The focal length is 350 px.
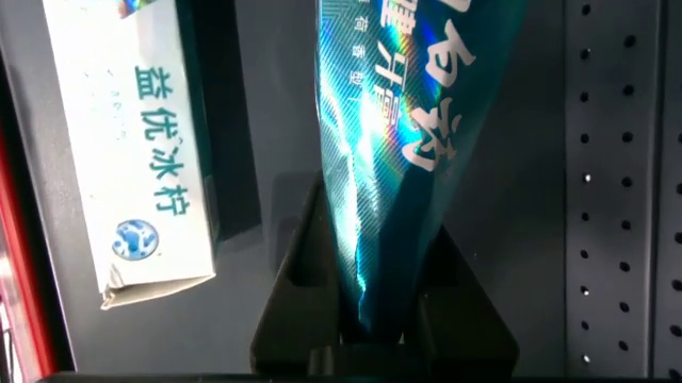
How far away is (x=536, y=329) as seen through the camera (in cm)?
23.3

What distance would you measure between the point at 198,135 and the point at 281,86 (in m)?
0.062

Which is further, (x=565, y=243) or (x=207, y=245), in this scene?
(x=565, y=243)

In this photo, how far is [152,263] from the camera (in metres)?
0.115

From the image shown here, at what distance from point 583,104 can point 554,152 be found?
3.1 centimetres

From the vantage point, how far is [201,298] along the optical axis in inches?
6.77

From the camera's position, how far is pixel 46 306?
0.154m

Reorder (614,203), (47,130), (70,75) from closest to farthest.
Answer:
(70,75), (47,130), (614,203)

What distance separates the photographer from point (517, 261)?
0.728 ft

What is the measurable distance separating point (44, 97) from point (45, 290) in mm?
85

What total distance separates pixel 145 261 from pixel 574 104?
0.240m

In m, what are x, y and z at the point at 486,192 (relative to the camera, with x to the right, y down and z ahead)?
(0.089, 0.000, 0.210)

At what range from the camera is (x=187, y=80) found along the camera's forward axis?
112mm

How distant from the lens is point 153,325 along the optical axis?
167 millimetres

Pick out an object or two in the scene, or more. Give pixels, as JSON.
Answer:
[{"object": "held box", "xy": [418, 138]}]

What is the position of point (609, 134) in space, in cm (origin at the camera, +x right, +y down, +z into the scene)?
(15.3, -3.3, 19.4)

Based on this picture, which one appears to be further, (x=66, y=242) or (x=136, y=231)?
(x=66, y=242)

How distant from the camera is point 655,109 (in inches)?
6.78
